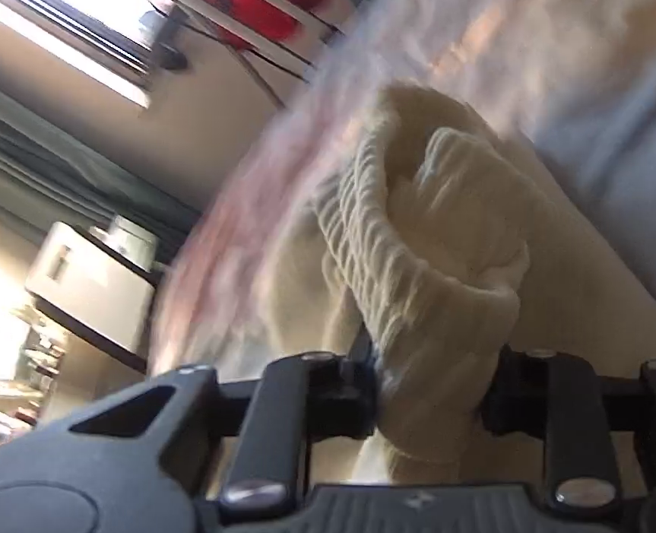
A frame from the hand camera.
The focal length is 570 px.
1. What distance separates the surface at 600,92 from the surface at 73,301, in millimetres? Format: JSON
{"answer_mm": 1488}
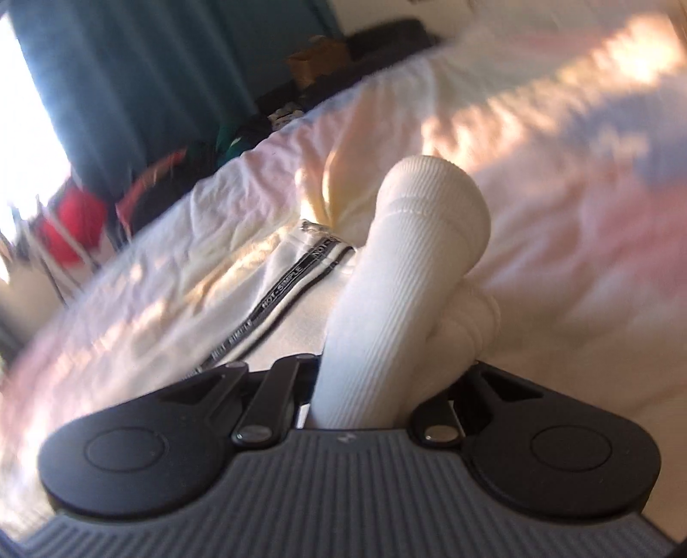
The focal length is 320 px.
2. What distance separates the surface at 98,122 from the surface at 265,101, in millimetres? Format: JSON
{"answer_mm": 855}
